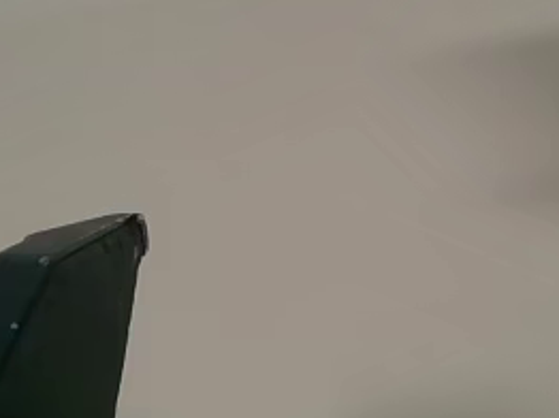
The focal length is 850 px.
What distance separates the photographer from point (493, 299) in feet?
0.70

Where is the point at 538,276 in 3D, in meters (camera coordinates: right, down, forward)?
(0.069, 0.018, 0.219)

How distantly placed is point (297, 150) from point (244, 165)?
20mm

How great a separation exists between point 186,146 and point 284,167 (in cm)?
4.7

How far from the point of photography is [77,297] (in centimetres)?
8.3

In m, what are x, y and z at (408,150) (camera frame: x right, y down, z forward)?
(0.044, -0.020, 0.284)

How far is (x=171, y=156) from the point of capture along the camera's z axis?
31.7cm

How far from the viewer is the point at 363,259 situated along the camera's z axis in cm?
24.2

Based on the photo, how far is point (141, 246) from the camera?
0.355 feet

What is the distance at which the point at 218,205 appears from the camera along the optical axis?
282 mm

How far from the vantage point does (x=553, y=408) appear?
0.597 feet

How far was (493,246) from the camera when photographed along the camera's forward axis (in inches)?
9.17

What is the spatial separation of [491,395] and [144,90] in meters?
0.23

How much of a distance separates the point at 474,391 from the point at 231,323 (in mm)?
71

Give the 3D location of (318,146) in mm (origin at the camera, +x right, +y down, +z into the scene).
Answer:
(14, -22, 300)

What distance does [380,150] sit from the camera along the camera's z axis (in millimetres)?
288
